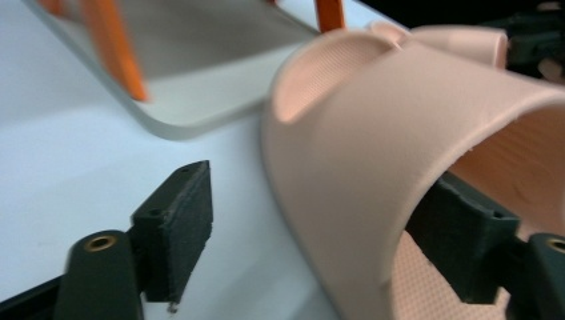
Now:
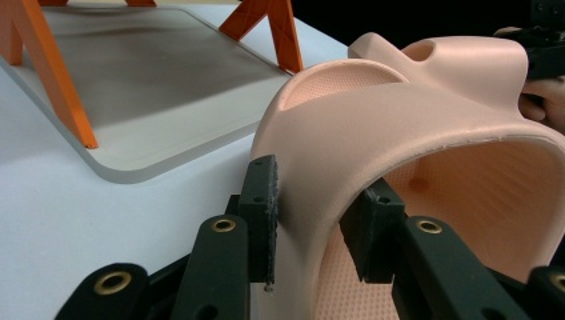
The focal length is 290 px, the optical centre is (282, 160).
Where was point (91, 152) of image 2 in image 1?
[140, 106]
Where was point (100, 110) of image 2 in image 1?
[144, 64]
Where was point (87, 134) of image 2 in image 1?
[136, 86]
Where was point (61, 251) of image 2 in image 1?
[117, 205]
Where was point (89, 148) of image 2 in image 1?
[138, 102]
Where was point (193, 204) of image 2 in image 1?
[247, 165]
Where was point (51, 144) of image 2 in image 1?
[97, 97]
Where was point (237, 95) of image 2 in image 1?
[281, 57]
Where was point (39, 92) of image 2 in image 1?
[82, 43]
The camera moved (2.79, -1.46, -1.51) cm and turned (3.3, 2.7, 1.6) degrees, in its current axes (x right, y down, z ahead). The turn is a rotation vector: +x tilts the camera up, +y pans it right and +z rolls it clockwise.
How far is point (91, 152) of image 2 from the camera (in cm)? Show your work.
In image 1: (140, 106)
Lens distortion: small
With the camera's turn undone = (140, 106) rotated by (-3.3, -2.7, -1.6) degrees = (123, 126)
Disparity in x = 123 - 91 = 32 px
Pixels from centre = 123 - 282 = -159 px
Depth = (focal length * move right - pixels from centre * move ahead) / disparity = (290 * 2.79 - (-159) * (-1.51)) / 32 = (809.1 - 240.09) / 32 = 569.01 / 32 = 17.8 cm
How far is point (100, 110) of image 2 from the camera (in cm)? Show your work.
In image 1: (144, 64)
Lens distortion: small
With the camera's turn undone = (144, 64) rotated by (-3.3, -2.7, -1.6) degrees = (127, 84)
Disparity in x = 127 - 100 = 27 px
Pixels from centre = 127 - 282 = -155 px
Depth = (focal length * move right - pixels from centre * move ahead) / disparity = (290 * 2.79 - (-155) * (-1.51)) / 27 = (809.1 - 234.05) / 27 = 575.05 / 27 = 21.3 cm
